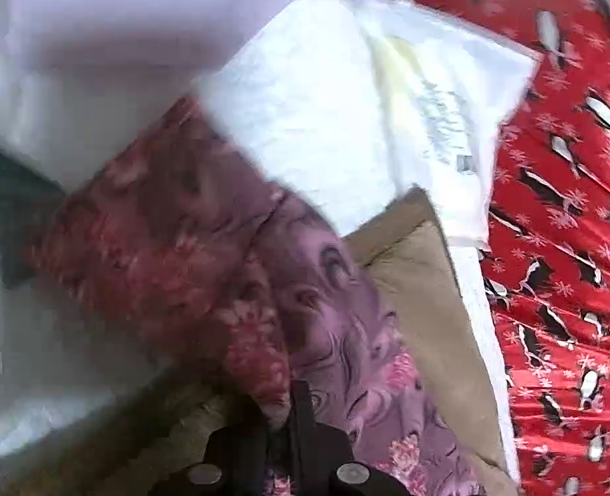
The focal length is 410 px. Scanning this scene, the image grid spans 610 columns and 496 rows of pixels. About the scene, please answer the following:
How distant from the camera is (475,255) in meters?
0.348

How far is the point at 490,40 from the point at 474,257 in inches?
7.40

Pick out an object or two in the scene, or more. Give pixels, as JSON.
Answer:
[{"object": "purple flowered garment", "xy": [337, 305]}]

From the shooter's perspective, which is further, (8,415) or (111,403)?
(111,403)

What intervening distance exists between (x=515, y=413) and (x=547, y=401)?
44 millimetres

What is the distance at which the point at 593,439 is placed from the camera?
12.55 inches

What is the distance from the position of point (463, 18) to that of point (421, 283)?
0.712ft

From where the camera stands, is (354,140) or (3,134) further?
(354,140)

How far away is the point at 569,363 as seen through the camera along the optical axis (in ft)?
1.061

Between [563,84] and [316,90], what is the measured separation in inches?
8.06

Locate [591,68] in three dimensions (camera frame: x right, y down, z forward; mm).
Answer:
(229, -149, 245)

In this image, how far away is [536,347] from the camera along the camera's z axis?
1.135 ft

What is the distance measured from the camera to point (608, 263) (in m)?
0.277

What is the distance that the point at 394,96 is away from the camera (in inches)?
10.96

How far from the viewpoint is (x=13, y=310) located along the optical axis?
93 millimetres

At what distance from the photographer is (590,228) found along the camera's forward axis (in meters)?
0.280

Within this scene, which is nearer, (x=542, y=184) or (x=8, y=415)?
(x=8, y=415)

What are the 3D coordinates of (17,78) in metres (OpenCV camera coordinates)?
(-0.099, -0.063, 0.109)
